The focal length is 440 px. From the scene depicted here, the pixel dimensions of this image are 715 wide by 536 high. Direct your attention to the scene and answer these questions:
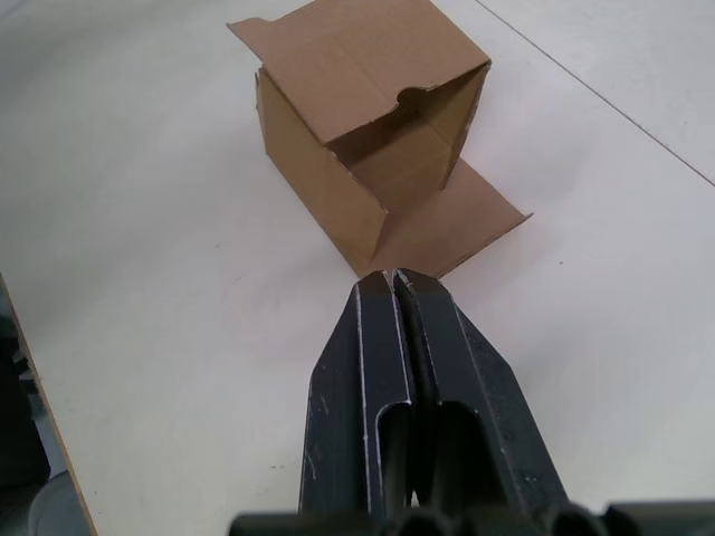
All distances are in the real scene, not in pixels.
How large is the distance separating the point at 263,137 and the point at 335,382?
0.23m

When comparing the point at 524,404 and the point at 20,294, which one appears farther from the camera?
the point at 20,294

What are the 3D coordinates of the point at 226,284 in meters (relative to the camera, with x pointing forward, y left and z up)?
(0.239, 0.071, -0.010)

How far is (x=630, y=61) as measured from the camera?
30.4cm

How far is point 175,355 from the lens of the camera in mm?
224

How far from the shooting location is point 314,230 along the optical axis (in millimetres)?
251

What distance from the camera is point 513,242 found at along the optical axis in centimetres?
24.1

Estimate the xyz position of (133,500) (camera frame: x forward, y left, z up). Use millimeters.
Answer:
(197, 102, -106)

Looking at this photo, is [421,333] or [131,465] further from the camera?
[131,465]

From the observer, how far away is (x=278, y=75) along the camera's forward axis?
0.21m

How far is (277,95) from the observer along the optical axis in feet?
0.70

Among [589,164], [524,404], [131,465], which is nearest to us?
[524,404]

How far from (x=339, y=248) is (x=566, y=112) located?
177mm

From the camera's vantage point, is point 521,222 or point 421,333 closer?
point 421,333

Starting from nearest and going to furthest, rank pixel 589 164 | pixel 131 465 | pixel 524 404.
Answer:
1. pixel 524 404
2. pixel 131 465
3. pixel 589 164

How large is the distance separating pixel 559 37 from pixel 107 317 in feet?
1.16

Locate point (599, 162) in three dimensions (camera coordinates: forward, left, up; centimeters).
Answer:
(26.5, -14.8, 6.4)

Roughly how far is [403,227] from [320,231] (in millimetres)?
48

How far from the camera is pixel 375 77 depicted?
20.6 centimetres

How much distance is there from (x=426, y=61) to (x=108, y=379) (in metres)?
0.22

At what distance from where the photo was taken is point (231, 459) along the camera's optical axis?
20.2cm

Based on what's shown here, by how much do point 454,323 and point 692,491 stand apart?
0.19 m

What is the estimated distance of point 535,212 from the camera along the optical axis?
0.25 m
